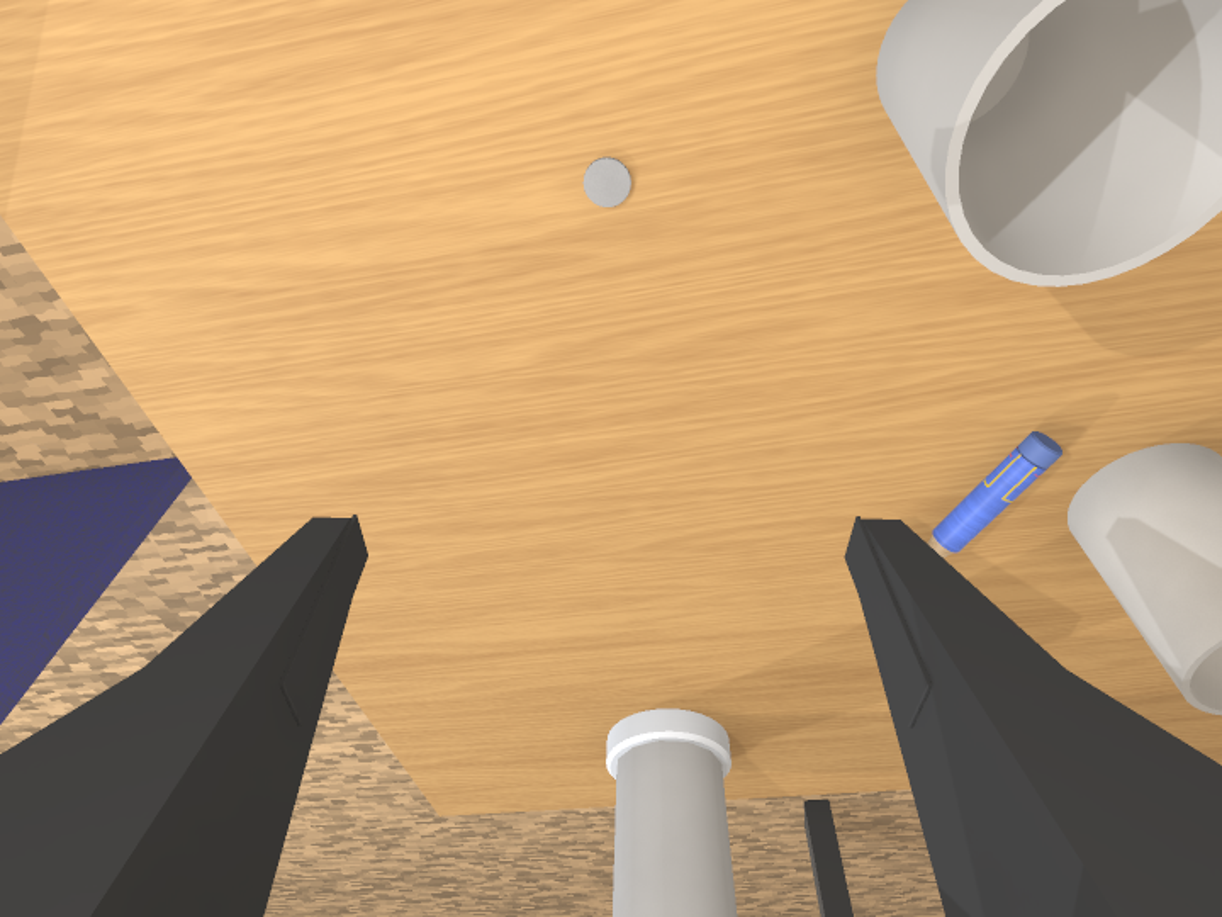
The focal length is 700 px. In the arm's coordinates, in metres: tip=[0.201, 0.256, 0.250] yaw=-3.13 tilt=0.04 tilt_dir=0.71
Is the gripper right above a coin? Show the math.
Coin: at (606, 182)
Where the gripper would land: (624, 183)
Error right in the image ≈ -0.007 m
Error up in the image ≈ 0.000 m
Image right, in the arm's axes = (cos(yaw), sin(yaw)) = (cos(-3.13), sin(-3.13)) = (-1.000, -0.012)
Image up, in the arm's axes = (-sin(yaw), cos(yaw)) = (0.012, -1.000)
Move = error right · image right + error up · image up = -0.007 · (-1.000, -0.012) + 0.000 · (0.012, -1.000) = (0.007, 0.000) m
New position = tip + move = (0.201, 0.256) + (0.007, 0.000) = (0.208, 0.256) m
Distance to move = √(0.007² + 0.000²) = 0.007 m
Lined up (within 0.02 m)? 0.007 < 0.02, so yes
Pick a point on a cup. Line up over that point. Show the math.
Cup: at (1061, 126)
Where the gripper would land: (624, 183)
Error right in the image ≈ 0.133 m
Error up in the image ≈ 0.031 m
Image right, in the arm's axes = (cos(yaw), sin(yaw)) = (cos(-3.13), sin(-3.13)) = (-1.000, -0.012)
Image up, in the arm's axes = (-sin(yaw), cos(yaw)) = (0.012, -1.000)
Move = error right · image right + error up · image up = 0.133 · (-1.000, -0.012) + 0.031 · (0.012, -1.000) = (-0.133, -0.033) m
New position = tip + move = (0.201, 0.256) + (-0.133, -0.033) = (0.068, 0.223) m
Distance to move = √((-0.133)² + (-0.033)²) = 0.137 m
Lined up to begin with (within 0.02 m)? 0.137 ≥ 0.02, so no
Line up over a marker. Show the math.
Marker: at (995, 493)
Where the gripper would land: (624, 183)
Error right in the image ≈ 0.182 m
Error up in the image ≈ -0.138 m
Image right, in the arm's axes = (cos(yaw), sin(yaw)) = (cos(-3.13), sin(-3.13)) = (-1.000, -0.012)
Image up, in the arm's axes = (-sin(yaw), cos(yaw)) = (0.012, -1.000)
Move = error right · image right + error up · image up = 0.182 · (-1.000, -0.012) + (-0.138) · (0.012, -1.000) = (-0.184, 0.136) m
New position = tip + move = (0.201, 0.256) + (-0.184, 0.136) = (0.017, 0.392) m
Distance to move = √((-0.184)² + 0.136²) = 0.229 m
Lined up to begin with (within 0.02 m)? 0.229 ≥ 0.02, so no
